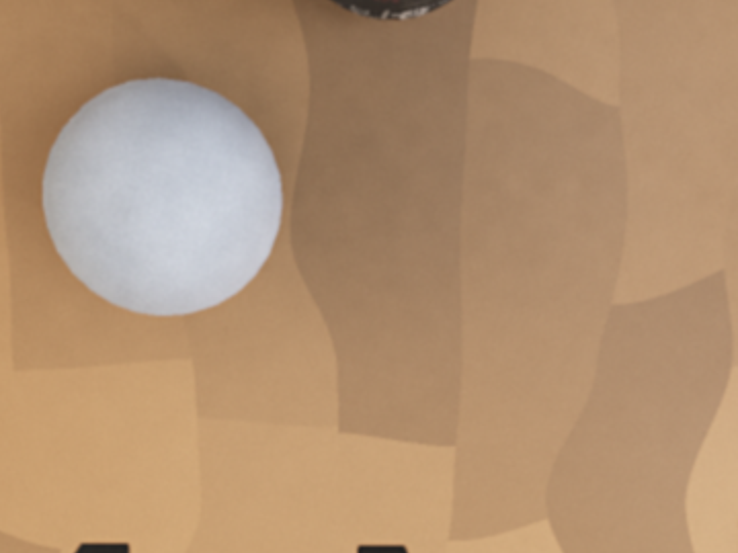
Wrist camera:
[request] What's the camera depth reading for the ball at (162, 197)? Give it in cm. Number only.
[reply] 16.8
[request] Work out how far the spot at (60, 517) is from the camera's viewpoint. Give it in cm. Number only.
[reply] 25.7
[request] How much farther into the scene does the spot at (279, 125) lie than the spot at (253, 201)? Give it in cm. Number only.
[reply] 4.7
